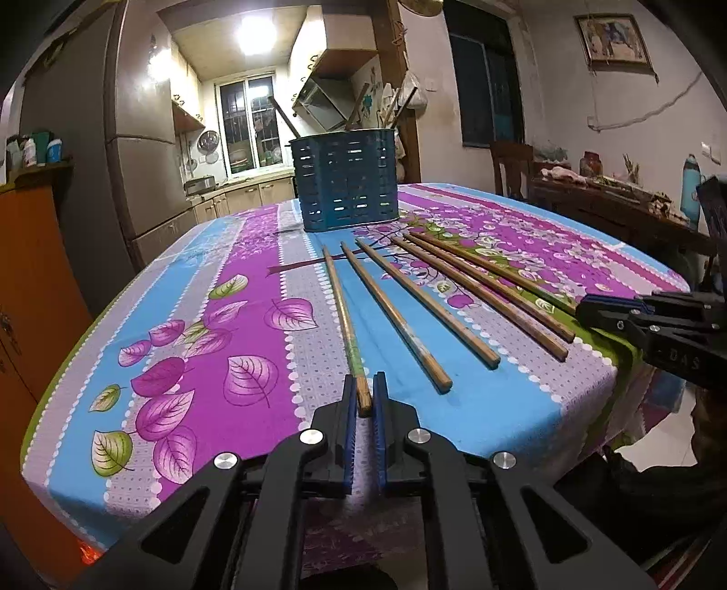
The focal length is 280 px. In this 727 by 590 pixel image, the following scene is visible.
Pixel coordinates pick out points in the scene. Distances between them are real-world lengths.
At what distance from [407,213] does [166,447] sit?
17.61 inches

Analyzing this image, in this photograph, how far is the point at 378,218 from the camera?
0.396 metres

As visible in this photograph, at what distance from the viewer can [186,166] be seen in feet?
8.466

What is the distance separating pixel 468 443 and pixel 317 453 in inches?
2.56

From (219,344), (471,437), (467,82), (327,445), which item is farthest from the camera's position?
(467,82)

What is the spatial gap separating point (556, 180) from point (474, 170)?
762 millimetres

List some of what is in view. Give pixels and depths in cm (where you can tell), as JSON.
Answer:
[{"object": "wooden chair", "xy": [509, 164], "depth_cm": 167.1}, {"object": "flowered tablecloth", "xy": [205, 327], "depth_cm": 20.0}, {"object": "orange cabinet", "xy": [27, 272]}, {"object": "cluttered side table", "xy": [614, 200]}, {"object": "blue slotted utensil holder", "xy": [346, 182], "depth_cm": 36.1}]

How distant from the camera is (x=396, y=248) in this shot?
0.299m

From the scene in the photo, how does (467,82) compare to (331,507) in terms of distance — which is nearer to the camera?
(331,507)

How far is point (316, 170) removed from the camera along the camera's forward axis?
346mm

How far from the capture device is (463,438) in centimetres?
10.4

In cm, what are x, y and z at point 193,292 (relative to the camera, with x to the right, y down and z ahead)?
(-18.2, -1.8, 26.2)

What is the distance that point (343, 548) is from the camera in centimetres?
9.2

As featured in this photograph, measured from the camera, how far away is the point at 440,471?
0.062 metres

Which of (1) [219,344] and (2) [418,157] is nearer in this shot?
(1) [219,344]

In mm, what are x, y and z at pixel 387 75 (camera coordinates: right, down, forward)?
(160, -1512, 1329)

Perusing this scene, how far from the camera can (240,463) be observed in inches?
2.57

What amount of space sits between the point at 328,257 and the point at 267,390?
0.586 feet
